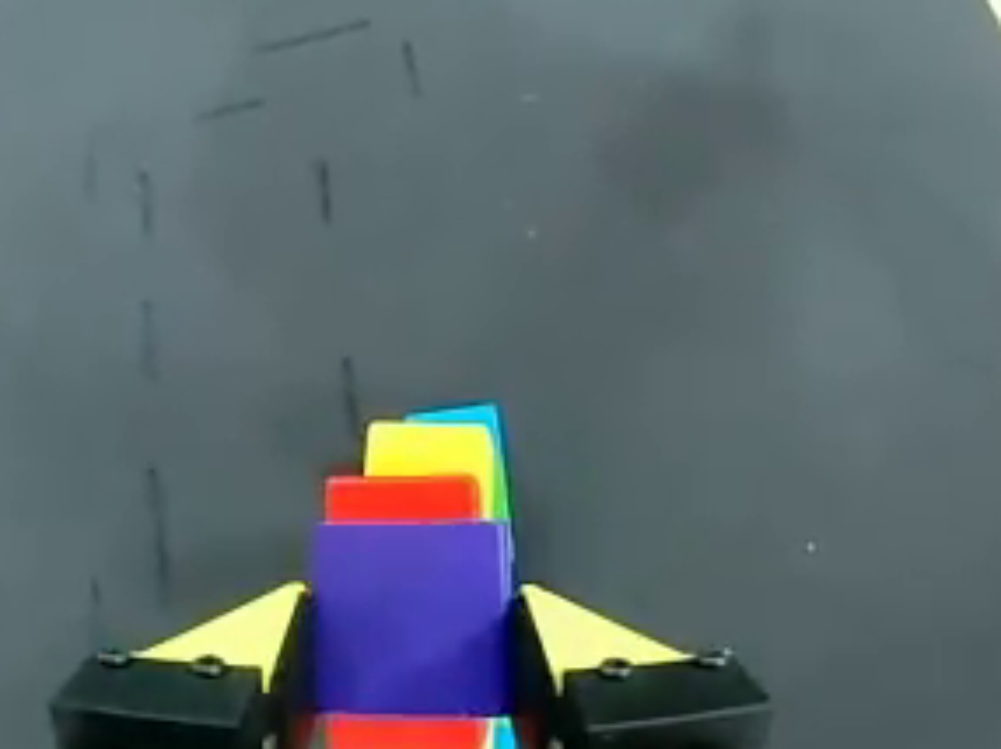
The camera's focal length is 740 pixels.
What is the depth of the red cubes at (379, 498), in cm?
15.4
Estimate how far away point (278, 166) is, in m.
0.318
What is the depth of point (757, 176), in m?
0.284
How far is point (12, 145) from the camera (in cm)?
35.1
